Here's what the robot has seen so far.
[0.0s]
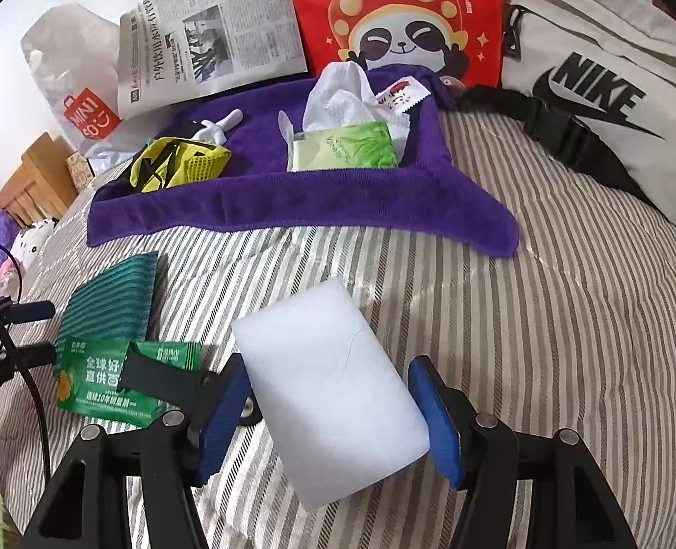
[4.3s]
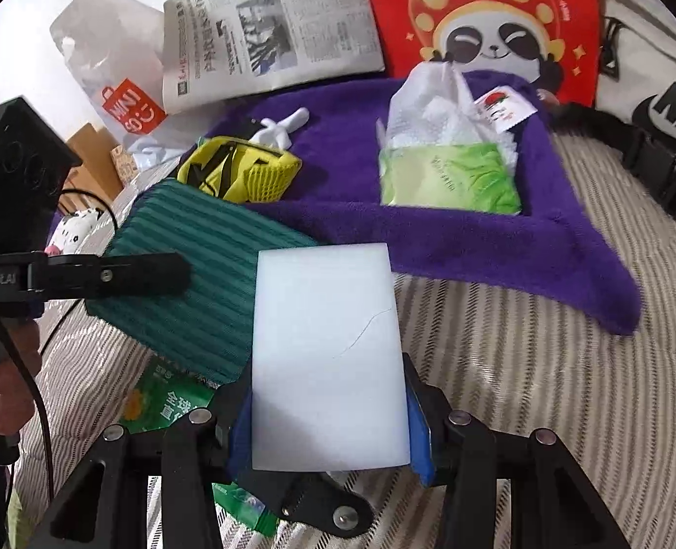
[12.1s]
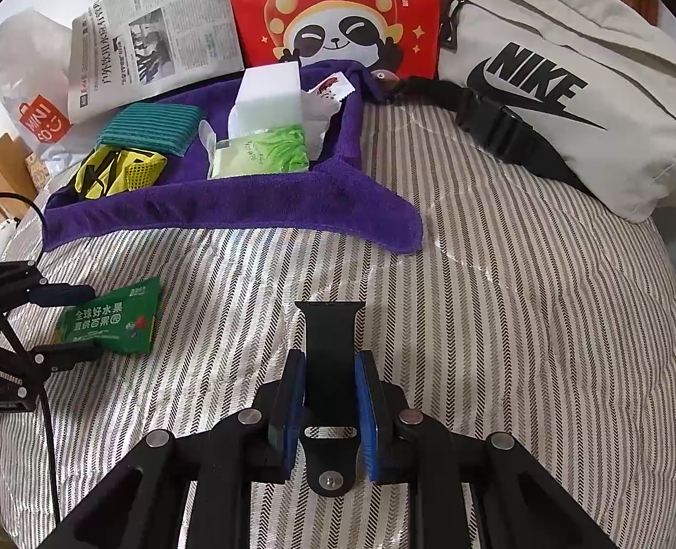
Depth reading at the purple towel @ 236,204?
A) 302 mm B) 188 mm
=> B
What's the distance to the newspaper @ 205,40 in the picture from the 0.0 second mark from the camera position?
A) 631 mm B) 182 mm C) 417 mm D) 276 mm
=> D
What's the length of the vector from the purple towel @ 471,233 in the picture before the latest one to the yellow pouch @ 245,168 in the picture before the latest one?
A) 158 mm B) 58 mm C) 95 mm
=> A
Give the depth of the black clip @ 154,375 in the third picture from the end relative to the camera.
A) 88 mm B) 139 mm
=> B
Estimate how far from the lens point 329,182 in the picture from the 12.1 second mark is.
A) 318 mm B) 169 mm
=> B
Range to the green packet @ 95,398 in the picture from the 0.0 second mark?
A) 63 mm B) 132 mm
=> B
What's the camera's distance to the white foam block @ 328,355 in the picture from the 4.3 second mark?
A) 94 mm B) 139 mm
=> A
